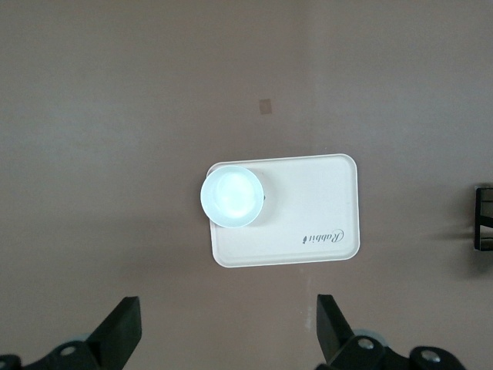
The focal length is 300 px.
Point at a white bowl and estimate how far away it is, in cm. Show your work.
Position in the image: (232, 193)
Opposite edges: (200, 196), (263, 196)
Apparent span = 263 - 200 = 63 px
True span ≈ 12.1 cm
Distance from the camera = focal length × true span / apparent span = 300 × 12.1 / 63 = 57.6 cm
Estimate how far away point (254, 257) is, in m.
0.626
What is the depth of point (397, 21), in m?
0.583
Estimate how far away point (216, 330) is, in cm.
64.0
